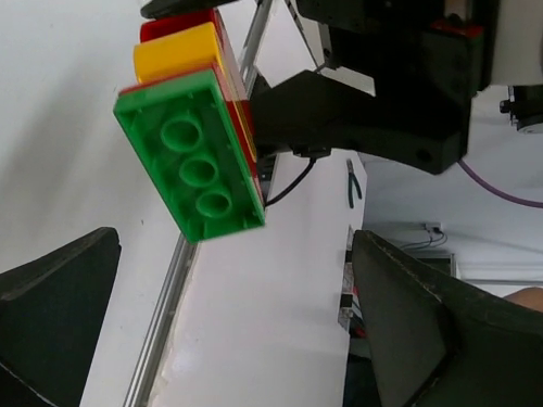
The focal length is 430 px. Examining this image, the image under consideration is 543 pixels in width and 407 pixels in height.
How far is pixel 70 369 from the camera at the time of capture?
110 mm

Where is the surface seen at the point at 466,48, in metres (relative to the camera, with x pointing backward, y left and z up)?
(-0.159, -0.072, 0.057)

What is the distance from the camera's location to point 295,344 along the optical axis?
29.26 inches

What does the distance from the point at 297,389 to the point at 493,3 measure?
0.704 metres

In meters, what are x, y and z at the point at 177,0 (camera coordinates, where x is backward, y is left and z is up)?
(-0.167, 0.038, 0.082)

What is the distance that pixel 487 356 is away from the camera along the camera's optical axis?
66 millimetres

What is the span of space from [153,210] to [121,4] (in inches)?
8.63

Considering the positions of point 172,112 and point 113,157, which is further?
point 113,157

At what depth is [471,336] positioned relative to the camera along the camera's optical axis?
0.071 m

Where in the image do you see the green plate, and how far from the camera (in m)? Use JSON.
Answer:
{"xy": [193, 156], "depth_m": 0.143}

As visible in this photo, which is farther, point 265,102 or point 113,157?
point 113,157

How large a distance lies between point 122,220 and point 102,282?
29.8cm

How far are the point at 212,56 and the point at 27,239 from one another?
262 millimetres

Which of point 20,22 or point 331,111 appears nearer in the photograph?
point 331,111

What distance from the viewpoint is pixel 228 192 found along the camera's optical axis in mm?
155

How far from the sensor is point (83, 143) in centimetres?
38.1

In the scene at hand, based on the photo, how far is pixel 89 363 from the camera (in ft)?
0.409

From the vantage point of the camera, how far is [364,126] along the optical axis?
7.79 inches
